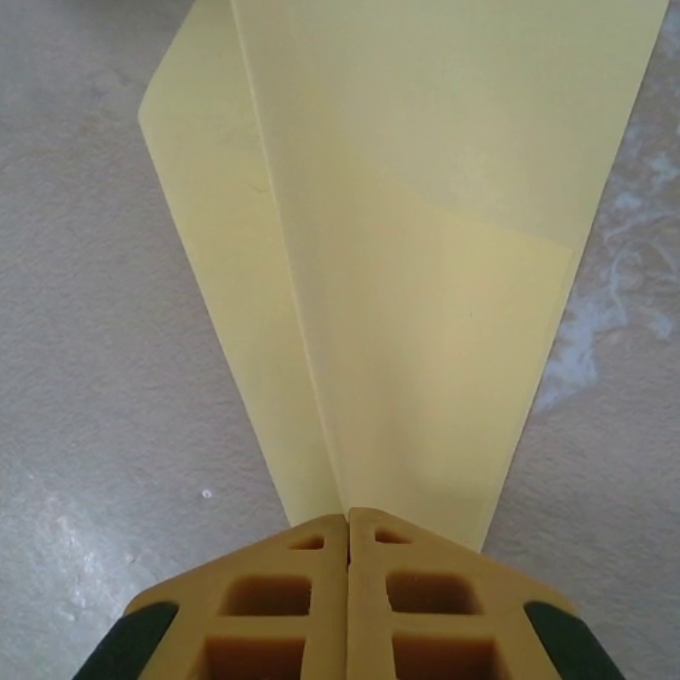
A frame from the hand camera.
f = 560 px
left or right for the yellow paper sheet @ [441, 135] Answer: right
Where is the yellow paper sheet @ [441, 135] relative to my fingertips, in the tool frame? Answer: 18 millimeters right, then 58 millimeters up, then 54 millimeters forward
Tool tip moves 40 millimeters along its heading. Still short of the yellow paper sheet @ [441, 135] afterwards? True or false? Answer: true
